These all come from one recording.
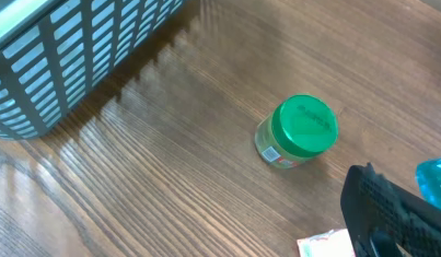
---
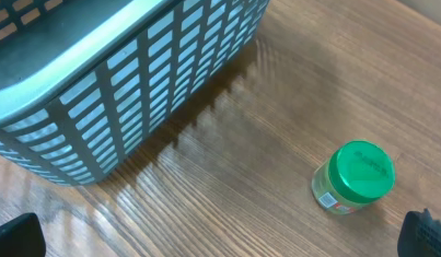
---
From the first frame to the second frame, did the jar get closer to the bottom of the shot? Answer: Yes.
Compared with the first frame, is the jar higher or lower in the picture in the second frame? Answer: Lower.
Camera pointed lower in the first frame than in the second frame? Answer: Yes.
